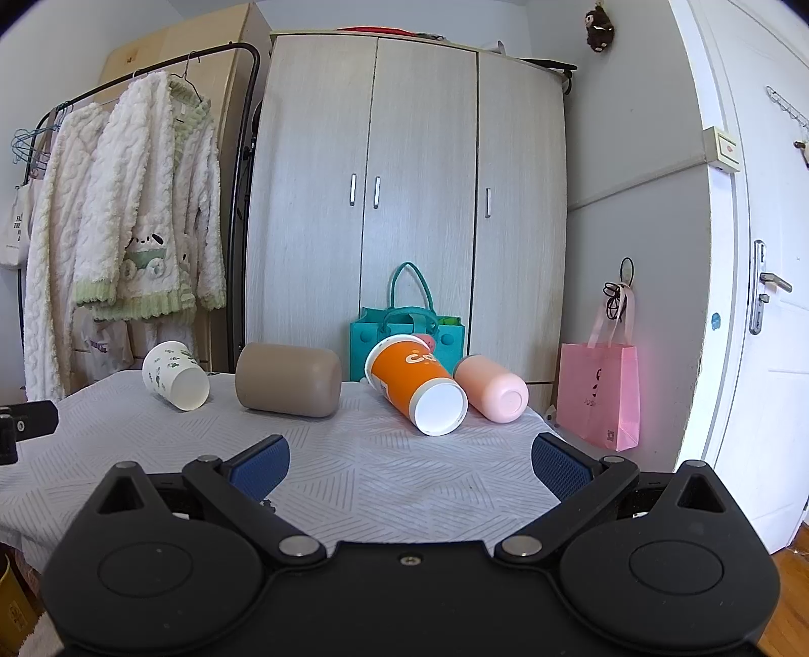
**Question:** Quick one: the pink cup near [498, 393] wider than 10 centimeters? Reply YES or NO.
**Answer:** NO

**Question:** Is the orange cup near [403, 370] narrow enough to fit between gripper fingers opened all the way to 12 centimeters? Reply YES or NO.
**Answer:** YES

**Question:** What is the camera-frame offset (left/right, up/down, forward/back) of the orange cup near [403, 370] relative to the pink cup near [498, 393]? I need it in centimetres. Use signs: + is left and up and forward.
**Answer:** +10.4, +2.5, +0.4

